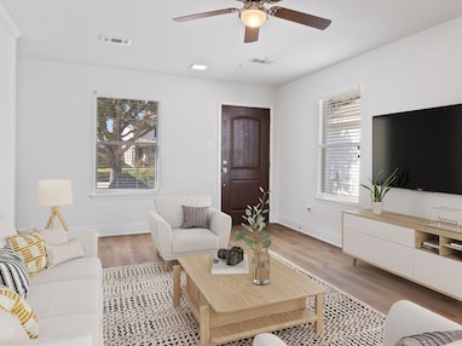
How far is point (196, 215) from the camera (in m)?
4.238
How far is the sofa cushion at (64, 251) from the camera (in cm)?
279.5
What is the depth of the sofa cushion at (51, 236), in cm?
288.8
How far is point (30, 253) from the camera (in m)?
2.565
